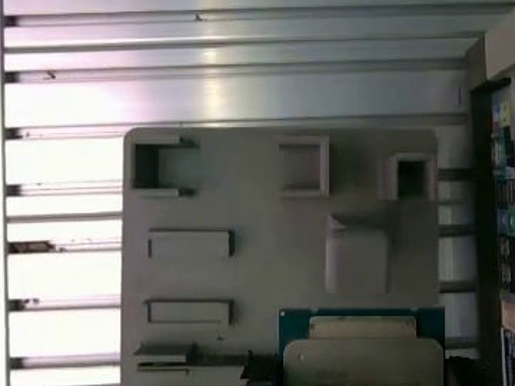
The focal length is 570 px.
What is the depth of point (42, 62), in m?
0.394
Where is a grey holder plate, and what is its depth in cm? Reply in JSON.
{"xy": [231, 285], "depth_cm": 38.6}
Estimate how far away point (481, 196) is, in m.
0.385
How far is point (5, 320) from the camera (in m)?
0.386
